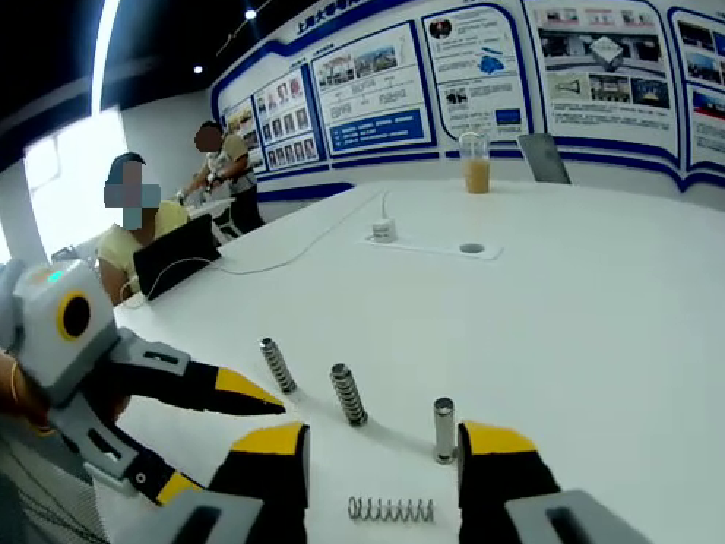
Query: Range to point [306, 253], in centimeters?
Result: Depth: 60.9 centimeters.
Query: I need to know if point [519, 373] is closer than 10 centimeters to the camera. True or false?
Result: False.
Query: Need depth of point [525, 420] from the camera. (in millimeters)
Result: Its depth is about 183 millimeters.
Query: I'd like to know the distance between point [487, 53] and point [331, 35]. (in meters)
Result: It's about 1.486 meters.
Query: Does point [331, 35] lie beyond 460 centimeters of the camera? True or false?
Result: False.
